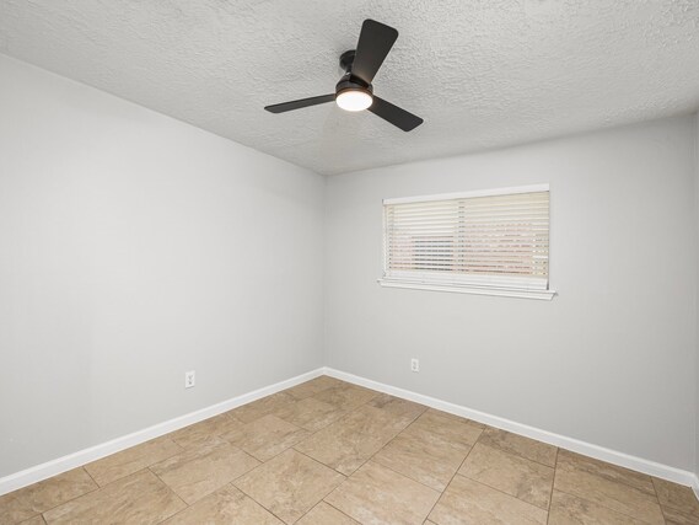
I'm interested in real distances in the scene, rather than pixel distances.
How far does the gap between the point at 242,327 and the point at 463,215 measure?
7.54ft

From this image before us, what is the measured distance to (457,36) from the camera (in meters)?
1.49

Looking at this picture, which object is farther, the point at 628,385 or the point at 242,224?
the point at 242,224

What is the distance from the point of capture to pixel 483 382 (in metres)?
2.92

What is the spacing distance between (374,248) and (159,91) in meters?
2.31

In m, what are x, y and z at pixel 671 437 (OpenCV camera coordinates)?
(2.12, 1.15, 2.19)

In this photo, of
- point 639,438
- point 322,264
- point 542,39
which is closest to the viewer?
point 542,39

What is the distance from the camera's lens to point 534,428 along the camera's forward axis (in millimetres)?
2662

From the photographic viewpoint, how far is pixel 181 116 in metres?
2.51

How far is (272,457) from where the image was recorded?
2340 millimetres

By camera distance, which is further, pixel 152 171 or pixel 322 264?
pixel 322 264

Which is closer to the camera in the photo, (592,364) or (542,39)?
(542,39)

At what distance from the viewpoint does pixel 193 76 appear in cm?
194

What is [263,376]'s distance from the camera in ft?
11.0

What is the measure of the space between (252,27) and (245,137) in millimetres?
1425

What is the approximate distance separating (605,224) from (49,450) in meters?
3.92

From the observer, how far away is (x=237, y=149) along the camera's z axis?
9.98ft

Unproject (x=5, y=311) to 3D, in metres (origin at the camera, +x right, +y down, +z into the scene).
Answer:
(-1.91, 0.27, 1.88)

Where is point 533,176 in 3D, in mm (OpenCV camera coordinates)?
(1486, -694, 2691)

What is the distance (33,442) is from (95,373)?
439 mm

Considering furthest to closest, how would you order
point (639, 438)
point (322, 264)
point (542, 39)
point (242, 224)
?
point (322, 264) → point (242, 224) → point (639, 438) → point (542, 39)

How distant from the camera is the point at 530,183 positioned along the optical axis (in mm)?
2702

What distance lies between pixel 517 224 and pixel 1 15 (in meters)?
3.30
